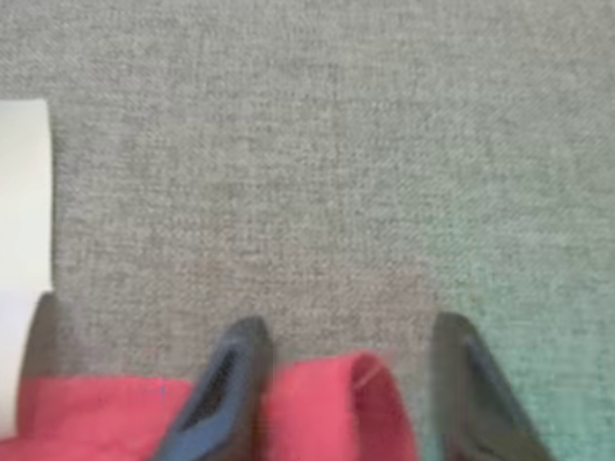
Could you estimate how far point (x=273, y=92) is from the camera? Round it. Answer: 12 cm.
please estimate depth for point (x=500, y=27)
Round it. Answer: 13 cm.
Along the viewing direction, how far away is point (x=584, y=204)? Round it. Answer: 11 cm.
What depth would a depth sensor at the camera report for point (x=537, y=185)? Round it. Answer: 12 cm.
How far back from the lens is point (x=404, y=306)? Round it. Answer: 10 cm.
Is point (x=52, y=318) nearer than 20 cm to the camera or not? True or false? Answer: True.
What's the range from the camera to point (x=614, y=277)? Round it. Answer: 11 cm.
